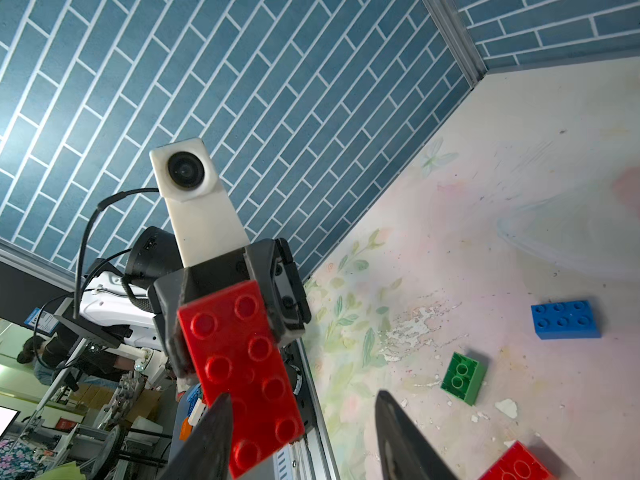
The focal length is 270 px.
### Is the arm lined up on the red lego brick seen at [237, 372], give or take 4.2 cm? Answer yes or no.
yes

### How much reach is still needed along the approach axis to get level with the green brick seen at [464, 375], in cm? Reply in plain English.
Measured along the approach axis, the fingertips are short of the green brick seen at [464, 375] by 17.7 cm.

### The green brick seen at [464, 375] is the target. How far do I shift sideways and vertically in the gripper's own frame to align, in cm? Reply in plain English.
The in-plane displacement from the gripper axis to the green brick seen at [464, 375] amounts to 20.9 cm right and 19.7 cm down.

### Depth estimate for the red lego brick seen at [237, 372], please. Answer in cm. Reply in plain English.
As far as I can tell, the red lego brick seen at [237, 372] is 10.1 cm from the camera.

